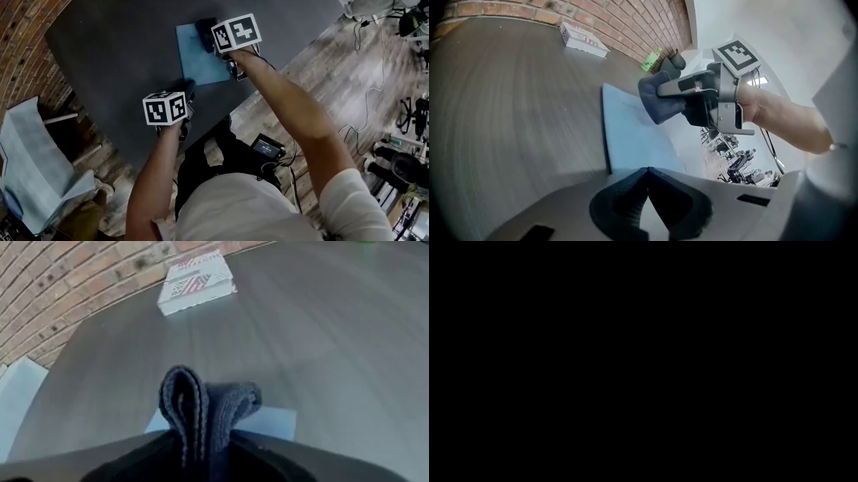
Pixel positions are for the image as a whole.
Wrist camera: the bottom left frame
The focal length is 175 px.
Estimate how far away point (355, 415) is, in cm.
12.6
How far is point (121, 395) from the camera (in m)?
0.26
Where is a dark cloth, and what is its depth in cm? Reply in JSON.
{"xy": [205, 399], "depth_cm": 9.6}
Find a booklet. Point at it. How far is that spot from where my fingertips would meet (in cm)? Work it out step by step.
Where the fingertips would meet: pixel (189, 426), depth ~ 10.7 cm
Booklet: pixel (196, 279), depth ~ 38.4 cm
Ahead = object depth - fingertip depth = 38.4 - 10.7 = 27.7 cm
Right of the fingertips ~ 0.0 cm
Down from the fingertips ~ -19.7 cm
Straight-line distance = sqrt(ahead**2 + right**2 + down**2) = sqrt(27.7**2 + 0.0**2 + (-19.7)**2) = 34.0 cm
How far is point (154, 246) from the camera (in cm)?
50.4
